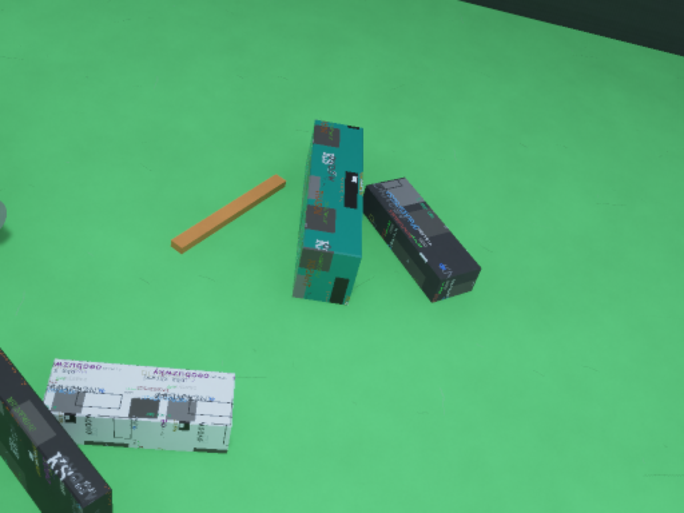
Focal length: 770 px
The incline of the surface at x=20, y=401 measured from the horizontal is 0°.
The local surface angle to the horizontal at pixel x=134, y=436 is 90°.
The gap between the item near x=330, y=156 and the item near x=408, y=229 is 0.006 m.
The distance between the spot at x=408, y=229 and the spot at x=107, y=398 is 0.221 m.
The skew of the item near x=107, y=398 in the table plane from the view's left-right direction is 2°.
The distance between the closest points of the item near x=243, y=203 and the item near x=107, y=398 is 0.106 m.
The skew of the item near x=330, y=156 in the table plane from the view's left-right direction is 88°.
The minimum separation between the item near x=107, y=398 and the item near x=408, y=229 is 0.148 m.
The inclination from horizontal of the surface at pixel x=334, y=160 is 0°.
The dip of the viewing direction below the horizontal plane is 43°.
